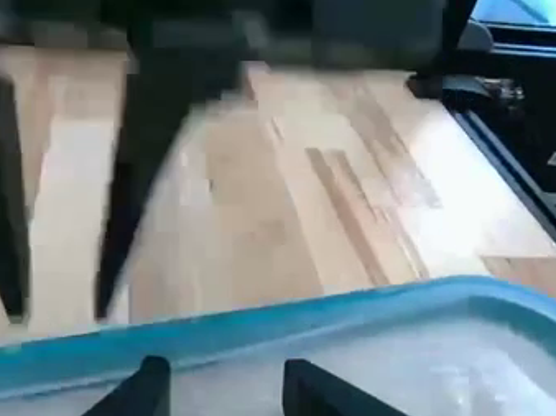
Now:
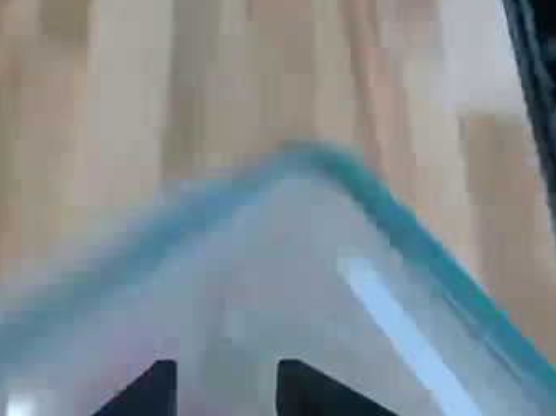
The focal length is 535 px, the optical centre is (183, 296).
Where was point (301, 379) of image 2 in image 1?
on the gripper
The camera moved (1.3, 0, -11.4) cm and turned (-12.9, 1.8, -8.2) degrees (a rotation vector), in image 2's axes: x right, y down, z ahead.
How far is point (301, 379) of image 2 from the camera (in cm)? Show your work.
Same point in image 1: it moves with the camera, so can't triangulate
Depth by eye ≈ 9.6 cm
